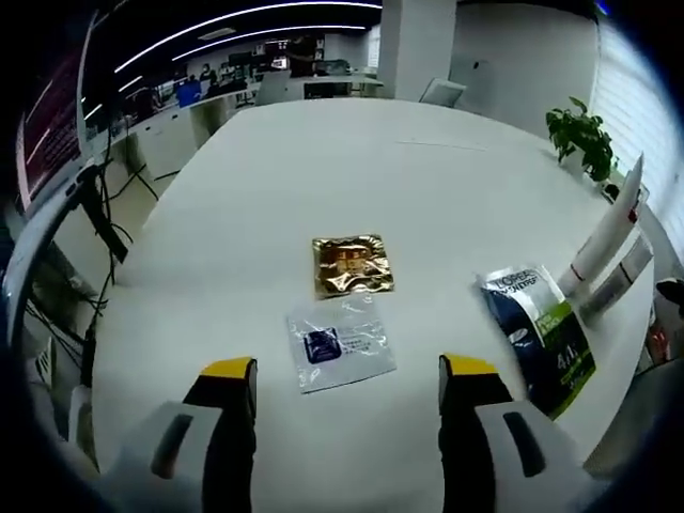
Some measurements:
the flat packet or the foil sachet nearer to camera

The flat packet

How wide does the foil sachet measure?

2.5in

